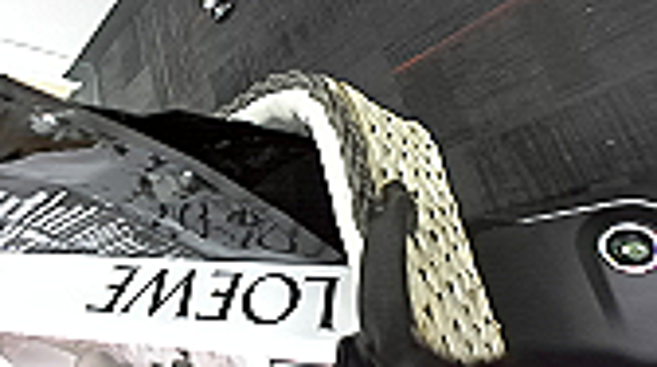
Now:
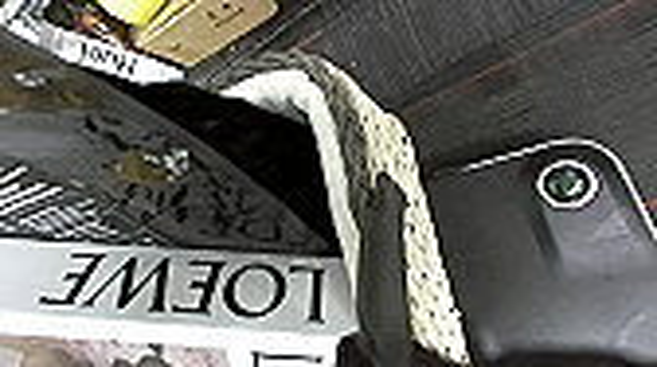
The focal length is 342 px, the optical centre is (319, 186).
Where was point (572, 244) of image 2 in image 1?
[636, 309]
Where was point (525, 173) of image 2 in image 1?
[586, 232]
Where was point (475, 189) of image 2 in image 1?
[531, 243]
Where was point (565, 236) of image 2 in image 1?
[628, 301]
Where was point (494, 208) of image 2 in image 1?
[552, 265]
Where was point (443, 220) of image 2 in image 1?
[498, 271]
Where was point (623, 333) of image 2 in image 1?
out of view
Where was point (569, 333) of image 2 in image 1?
out of view
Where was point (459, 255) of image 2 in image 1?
[514, 308]
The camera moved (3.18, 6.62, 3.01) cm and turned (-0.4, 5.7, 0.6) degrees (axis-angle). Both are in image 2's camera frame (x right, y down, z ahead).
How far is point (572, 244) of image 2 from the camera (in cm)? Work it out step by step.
Match in image 1: (636, 309)
Lens distortion: small
Corrected for the turn = (636, 309) rotated by (0.4, -5.7, -0.6) degrees = (578, 294)
Shift in y = 294 − 244 = 50 px
Pixels from centre = 294 − 186 = 108 px
Depth = (focal length × move down − pixels from centre × move ahead) / shift = (342 × 6.62 − 108 × 3.01) / 50 = (2264.04 − 325.08) / 50 = 1938.96 / 50 = 38.8 cm
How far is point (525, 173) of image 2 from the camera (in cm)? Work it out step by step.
Match in image 1: (586, 232)
Lens distortion: small
Corrected for the turn = (586, 232) rotated by (0.4, -5.7, -0.6) degrees = (535, 224)
Shift in y = 224 − 173 = 51 px
Pixels from centre = 224 − 186 = 38 px
Depth = (focal length × move down − pixels from centre × move ahead) / shift = (342 × 6.62 − 38 × 3.01) / 51 = (2264.04 − 114.38) / 51 = 2149.66 / 51 = 42.2 cm
